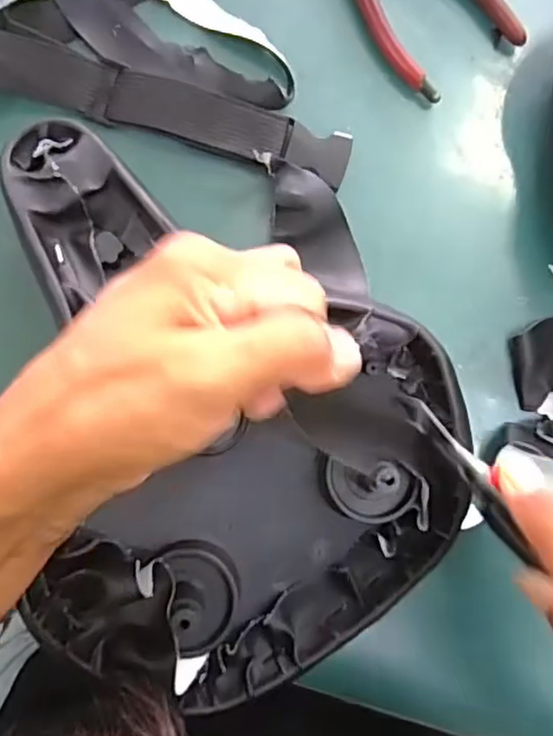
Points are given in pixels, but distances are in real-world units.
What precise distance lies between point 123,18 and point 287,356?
0.228 meters

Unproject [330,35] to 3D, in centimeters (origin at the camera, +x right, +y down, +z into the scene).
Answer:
(2.8, -17.3, 31.7)

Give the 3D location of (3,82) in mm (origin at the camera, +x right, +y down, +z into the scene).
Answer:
(-129, -135, 292)

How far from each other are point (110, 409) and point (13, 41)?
0.720 ft

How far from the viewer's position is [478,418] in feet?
1.077

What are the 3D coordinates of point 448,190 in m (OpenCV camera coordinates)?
(0.092, -0.096, 0.333)

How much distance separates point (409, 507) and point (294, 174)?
16.2 cm

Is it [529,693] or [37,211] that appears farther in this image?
[529,693]

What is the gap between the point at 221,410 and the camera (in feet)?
0.585

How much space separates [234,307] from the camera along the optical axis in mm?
187

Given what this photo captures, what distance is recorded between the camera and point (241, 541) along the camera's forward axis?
10.92 inches

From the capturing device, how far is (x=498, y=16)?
12.72 inches

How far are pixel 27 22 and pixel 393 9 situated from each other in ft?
0.612

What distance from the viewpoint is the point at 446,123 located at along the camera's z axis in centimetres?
32.9

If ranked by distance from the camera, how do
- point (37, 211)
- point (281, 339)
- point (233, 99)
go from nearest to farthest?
point (281, 339)
point (37, 211)
point (233, 99)

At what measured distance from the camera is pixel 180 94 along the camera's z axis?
1.007 feet

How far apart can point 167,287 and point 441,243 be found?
202mm

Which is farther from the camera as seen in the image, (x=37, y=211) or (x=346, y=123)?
(x=346, y=123)

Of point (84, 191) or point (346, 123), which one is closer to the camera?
point (84, 191)

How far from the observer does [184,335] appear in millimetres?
171

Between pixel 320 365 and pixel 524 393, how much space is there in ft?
0.603

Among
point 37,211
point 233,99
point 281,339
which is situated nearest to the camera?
point 281,339

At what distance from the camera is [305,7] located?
1.036 feet
